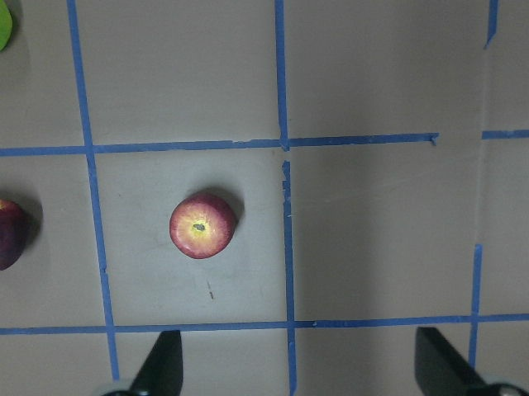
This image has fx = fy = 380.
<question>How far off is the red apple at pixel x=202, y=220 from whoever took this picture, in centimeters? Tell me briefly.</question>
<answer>The z-distance from the camera to the red apple at pixel x=202, y=220 is 41.8cm.</answer>
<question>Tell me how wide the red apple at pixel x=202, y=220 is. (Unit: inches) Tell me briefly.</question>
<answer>Width-wise, the red apple at pixel x=202, y=220 comes in at 2.9in.</answer>
